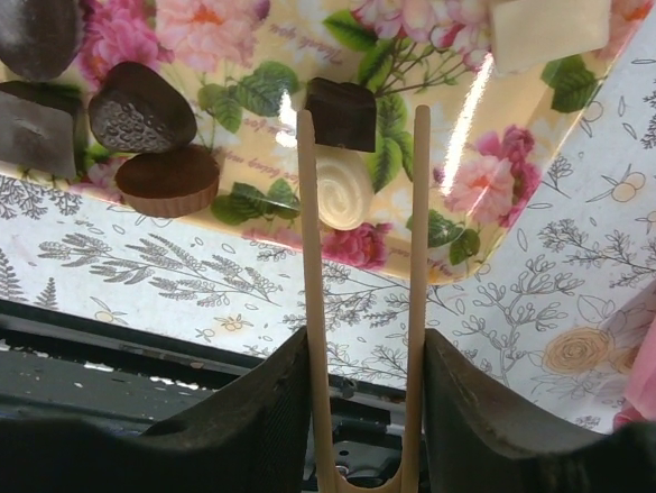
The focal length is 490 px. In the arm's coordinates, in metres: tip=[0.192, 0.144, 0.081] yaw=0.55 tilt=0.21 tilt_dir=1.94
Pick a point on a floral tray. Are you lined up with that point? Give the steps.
Floral tray: pixel (239, 51)
Spot straight below the gripper: (364, 224)
Error right in the picture ≈ -0.040 m
Error up in the picture ≈ 0.065 m
Picture right, in the arm's axes = (cos(yaw), sin(yaw)) = (cos(0.55), sin(0.55)) = (0.853, 0.523)
Picture up, in the arm's axes = (-sin(yaw), cos(yaw)) = (-0.523, 0.853)
Move = error right * picture right + error up * picture up = -0.040 * (0.853, 0.523) + 0.065 * (-0.523, 0.853) = (-0.068, 0.035) m
Target = tip + move = (0.192, 0.144) + (-0.068, 0.035) = (0.124, 0.179) m
Length of the move = sqrt((-0.068)^2 + 0.035^2) = 0.076 m
Lined up (within 0.02 m)? 0.076 >= 0.02, so no
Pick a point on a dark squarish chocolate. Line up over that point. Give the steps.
Dark squarish chocolate: pixel (341, 101)
Spot straight below the gripper: (364, 224)
Error right in the picture ≈ -0.006 m
Error up in the picture ≈ 0.052 m
Picture right, in the arm's axes = (cos(yaw), sin(yaw)) = (cos(0.55), sin(0.55)) = (0.853, 0.523)
Picture up, in the arm's axes = (-sin(yaw), cos(yaw)) = (-0.523, 0.853)
Move = error right * picture right + error up * picture up = -0.006 * (0.853, 0.523) + 0.052 * (-0.523, 0.853) = (-0.032, 0.041) m
Target = tip + move = (0.192, 0.144) + (-0.032, 0.041) = (0.160, 0.185) m
Length of the move = sqrt((-0.032)^2 + 0.041^2) = 0.052 m
Lined up to begin with (within 0.02 m)? 0.052 >= 0.02, so no
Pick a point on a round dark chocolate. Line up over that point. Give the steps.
Round dark chocolate: pixel (35, 27)
Spot straight below the gripper: (364, 224)
Error right in the picture ≈ -0.094 m
Error up in the picture ≈ 0.079 m
Picture right, in the arm's axes = (cos(yaw), sin(yaw)) = (cos(0.55), sin(0.55)) = (0.853, 0.523)
Picture up, in the arm's axes = (-sin(yaw), cos(yaw)) = (-0.523, 0.853)
Move = error right * picture right + error up * picture up = -0.094 * (0.853, 0.523) + 0.079 * (-0.523, 0.853) = (-0.121, 0.018) m
Target = tip + move = (0.192, 0.144) + (-0.121, 0.018) = (0.071, 0.162) m
Length of the move = sqrt((-0.121)^2 + 0.018^2) = 0.122 m
Lined up to begin with (within 0.02 m)? 0.122 >= 0.02, so no
